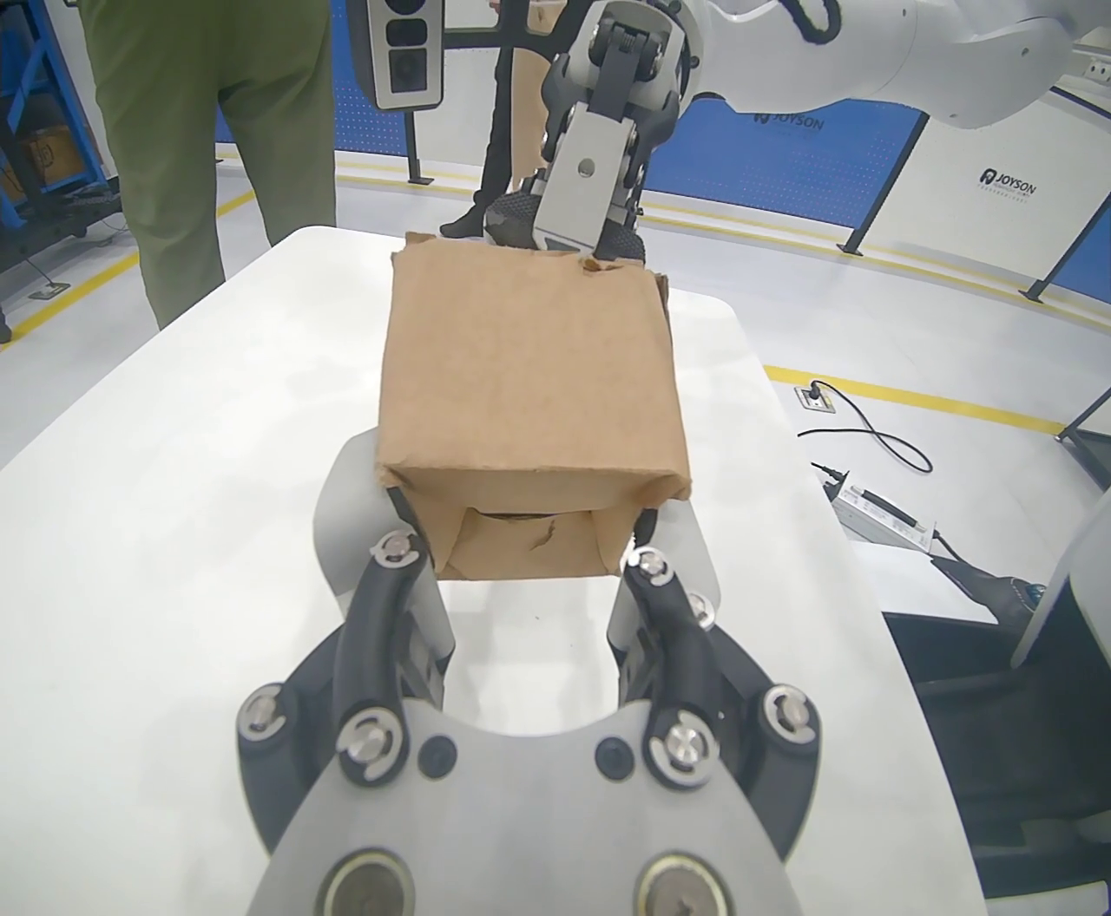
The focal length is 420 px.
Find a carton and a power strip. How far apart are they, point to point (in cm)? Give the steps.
Carton: pixel (531, 381), depth ≈ 10.0 cm
Power strip: pixel (877, 513), depth ≈ 104.6 cm
Offset in the image plane ≈ 91.5 cm
Depth offset = 104.6 − 10.0 = 94.6 cm
Total distance = √(offset in the image plane² + depth offset²) = √(91.5² + 94.6²) = 131.6 cm
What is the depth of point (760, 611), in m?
0.257
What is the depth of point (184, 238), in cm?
76.8
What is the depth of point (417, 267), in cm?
10.8
